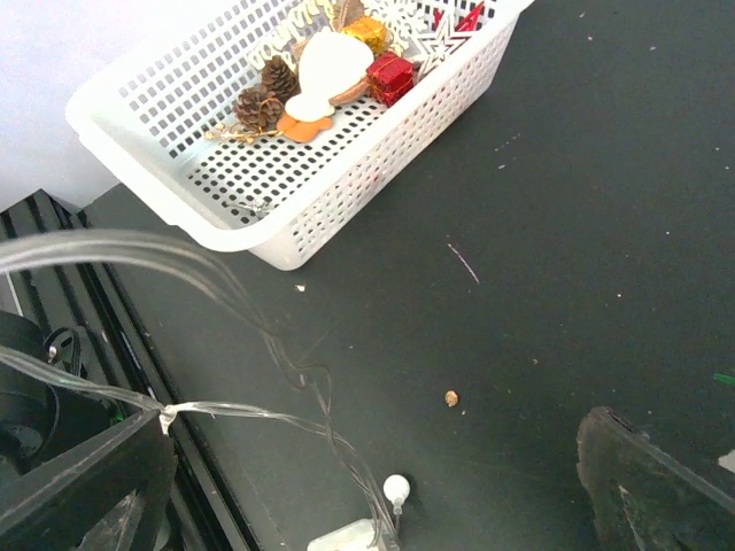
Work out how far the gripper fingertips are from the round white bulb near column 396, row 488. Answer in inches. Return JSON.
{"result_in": 8.1}

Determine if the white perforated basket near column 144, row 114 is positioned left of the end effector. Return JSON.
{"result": true}

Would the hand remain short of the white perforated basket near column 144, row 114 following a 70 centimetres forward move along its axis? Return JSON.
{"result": false}

